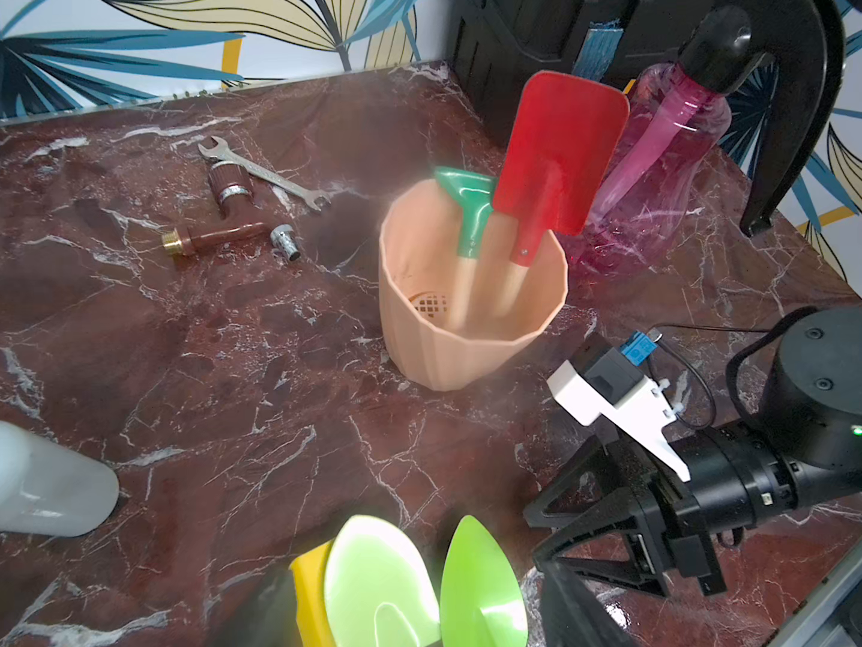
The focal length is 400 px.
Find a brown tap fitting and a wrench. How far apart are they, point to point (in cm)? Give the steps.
Brown tap fitting: pixel (247, 222), depth ~ 38.2 cm
Wrench: pixel (315, 197), depth ~ 42.9 cm
Offset in the image plane ~ 6.6 cm
Depth offset = 42.9 - 38.2 = 4.7 cm
Total distance = sqrt(offset in the image plane**2 + depth offset**2) = sqrt(6.6**2 + 4.7**2) = 8.1 cm
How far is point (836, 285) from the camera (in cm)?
53.7
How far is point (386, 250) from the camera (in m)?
0.305
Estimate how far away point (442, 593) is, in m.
0.288
